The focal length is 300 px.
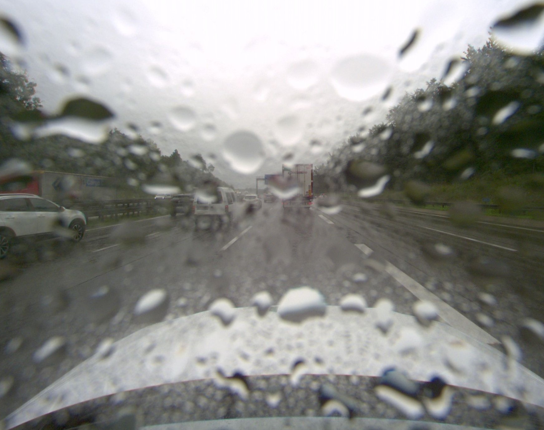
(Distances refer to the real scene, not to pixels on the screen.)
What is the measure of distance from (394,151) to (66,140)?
3057 inches

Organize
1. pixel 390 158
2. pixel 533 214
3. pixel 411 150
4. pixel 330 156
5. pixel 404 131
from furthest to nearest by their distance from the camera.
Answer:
pixel 390 158
pixel 404 131
pixel 411 150
pixel 330 156
pixel 533 214

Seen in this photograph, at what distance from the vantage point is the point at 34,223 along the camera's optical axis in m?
8.80

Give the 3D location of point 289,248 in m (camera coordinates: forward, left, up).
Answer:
(25.38, -1.58, -2.73)

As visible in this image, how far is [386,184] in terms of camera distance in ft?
244

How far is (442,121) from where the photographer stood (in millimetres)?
34993

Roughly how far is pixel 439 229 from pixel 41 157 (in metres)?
77.9

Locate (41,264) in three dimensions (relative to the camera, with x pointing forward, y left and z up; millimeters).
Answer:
(9009, 6404, -1334)

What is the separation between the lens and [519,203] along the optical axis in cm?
2019

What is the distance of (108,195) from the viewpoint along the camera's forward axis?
144 feet

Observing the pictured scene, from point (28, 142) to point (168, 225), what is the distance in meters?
57.6

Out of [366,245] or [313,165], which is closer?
[366,245]

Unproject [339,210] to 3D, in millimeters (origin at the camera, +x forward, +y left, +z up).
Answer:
(24937, -5743, 416)

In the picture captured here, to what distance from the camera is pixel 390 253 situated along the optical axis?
291 inches

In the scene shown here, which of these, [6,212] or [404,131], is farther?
[404,131]

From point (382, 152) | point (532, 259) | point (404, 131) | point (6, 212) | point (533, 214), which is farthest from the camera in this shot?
point (382, 152)

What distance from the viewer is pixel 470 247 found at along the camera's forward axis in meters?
7.93

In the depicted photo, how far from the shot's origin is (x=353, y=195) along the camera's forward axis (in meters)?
75.3

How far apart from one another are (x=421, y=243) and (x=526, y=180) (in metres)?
20.0

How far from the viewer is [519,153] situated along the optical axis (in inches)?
1062

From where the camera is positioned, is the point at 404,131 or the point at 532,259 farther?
the point at 404,131

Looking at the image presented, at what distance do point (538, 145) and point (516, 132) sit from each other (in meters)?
6.73

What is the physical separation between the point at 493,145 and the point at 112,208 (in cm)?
3456
